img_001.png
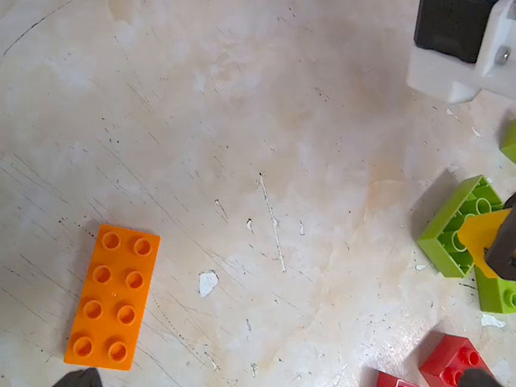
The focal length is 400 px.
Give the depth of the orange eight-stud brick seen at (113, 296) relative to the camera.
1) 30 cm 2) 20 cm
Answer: 2) 20 cm
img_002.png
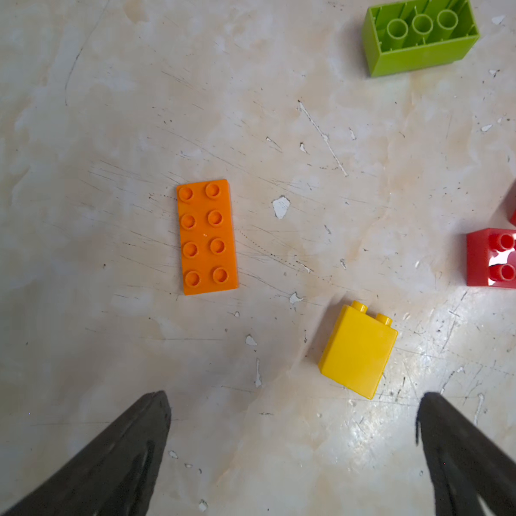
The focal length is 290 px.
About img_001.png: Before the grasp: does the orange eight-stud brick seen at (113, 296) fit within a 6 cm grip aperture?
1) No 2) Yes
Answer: 2) Yes
